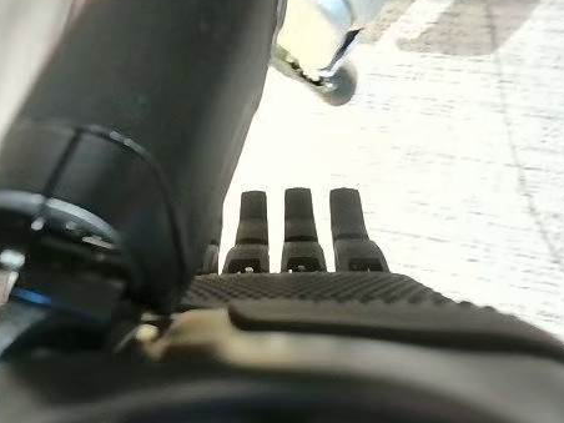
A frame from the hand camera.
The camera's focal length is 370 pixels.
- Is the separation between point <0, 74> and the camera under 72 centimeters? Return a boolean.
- true
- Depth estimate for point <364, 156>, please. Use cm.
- 59.6 centimeters
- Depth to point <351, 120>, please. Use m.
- 0.595 meters
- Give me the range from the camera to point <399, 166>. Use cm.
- 59.0 centimeters
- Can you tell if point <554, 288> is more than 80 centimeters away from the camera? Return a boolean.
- false
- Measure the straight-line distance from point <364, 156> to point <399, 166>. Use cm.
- 5.2 centimeters
